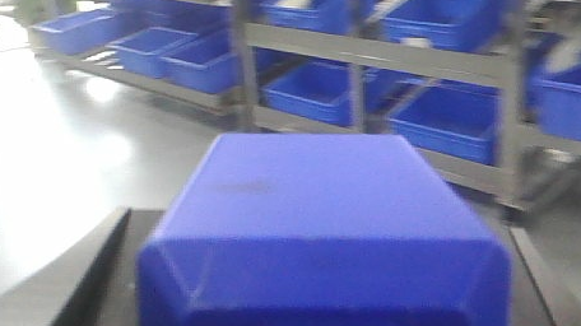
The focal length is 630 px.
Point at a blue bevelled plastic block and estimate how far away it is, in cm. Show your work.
Location: (319, 282)
Opposite edges: (139, 296), (509, 296)
Size in the image = 509 - 139 = 370 px
Real size ~ 4.4 cm
Distance = focal length * real size / size in the image = 630 * 4.4 / 370 = 7.5 cm
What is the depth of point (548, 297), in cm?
9.5
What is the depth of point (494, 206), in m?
2.193
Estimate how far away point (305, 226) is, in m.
0.081
